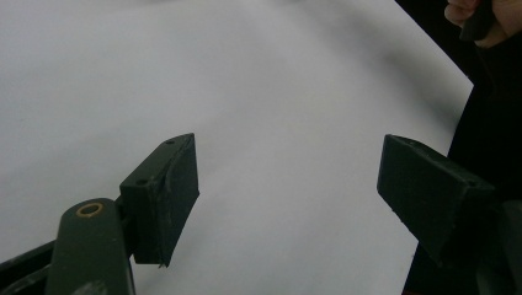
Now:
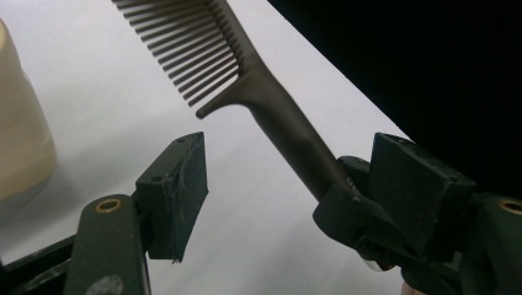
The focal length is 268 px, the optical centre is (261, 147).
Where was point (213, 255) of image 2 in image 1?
[306, 42]
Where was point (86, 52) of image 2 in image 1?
out of view
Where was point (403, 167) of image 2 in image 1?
on the gripper
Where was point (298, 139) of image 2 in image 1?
moved
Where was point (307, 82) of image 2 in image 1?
out of view
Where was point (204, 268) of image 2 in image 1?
[303, 46]
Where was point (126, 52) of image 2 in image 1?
out of view
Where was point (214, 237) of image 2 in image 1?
[306, 35]
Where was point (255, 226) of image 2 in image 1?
[328, 39]
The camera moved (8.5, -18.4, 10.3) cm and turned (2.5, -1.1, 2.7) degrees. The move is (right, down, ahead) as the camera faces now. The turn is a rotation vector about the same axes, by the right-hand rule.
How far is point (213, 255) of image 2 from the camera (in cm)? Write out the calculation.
Match in image 1: (306, 42)
Lens distortion: small
Without the rotation = (306, 42) rotated by (-2.5, 1.1, -2.7) degrees = (306, 53)
Disparity in y = 53 - 255 = -202 px
Pixels from centre = 53 - 147 = -94 px
Depth = (focal length × move down - pixels from centre × move ahead) / disparity = (268 × (-18.4) - (-94) × 10.3) / (-202) = (-4931.2 - (-968.2)) / (-202) = -3963 / (-202) = 19.6 cm
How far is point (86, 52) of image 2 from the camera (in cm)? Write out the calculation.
Match in image 1: out of view, so can't triangulate
Estimated depth ≈ 23.3 cm
